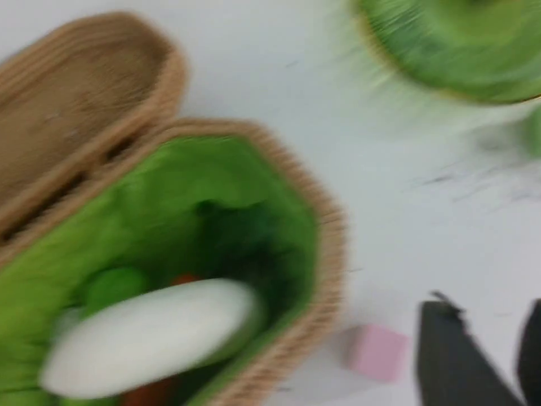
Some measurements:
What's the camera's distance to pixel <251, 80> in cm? roughly 46.9 cm
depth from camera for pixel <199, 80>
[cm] roughly 47.1 cm
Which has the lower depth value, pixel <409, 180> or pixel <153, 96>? pixel <153, 96>
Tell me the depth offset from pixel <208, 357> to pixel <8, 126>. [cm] roughly 13.4 cm
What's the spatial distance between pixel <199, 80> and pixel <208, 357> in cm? roughly 26.4 cm
